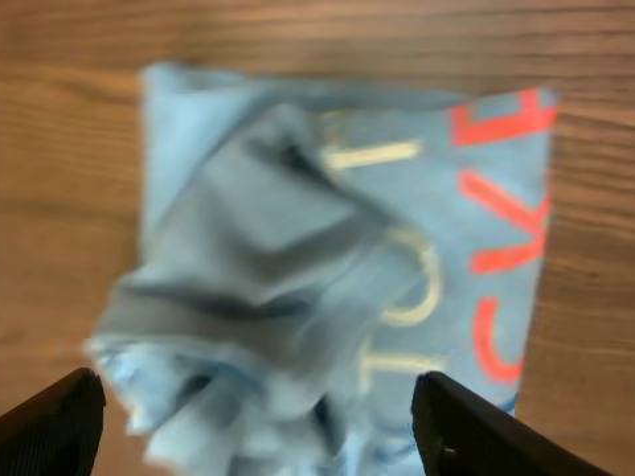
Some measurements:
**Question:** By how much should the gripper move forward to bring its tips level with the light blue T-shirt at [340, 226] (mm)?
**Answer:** 93

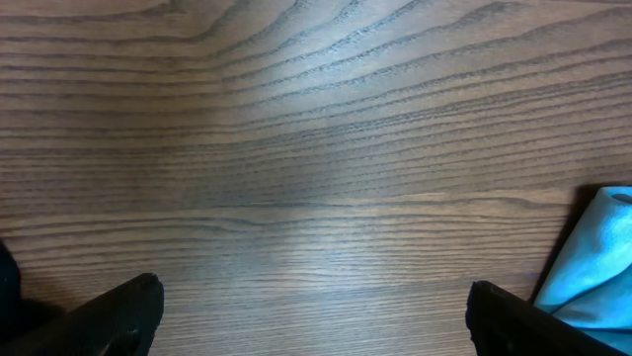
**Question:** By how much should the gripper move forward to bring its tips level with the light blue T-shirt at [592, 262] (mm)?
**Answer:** 116

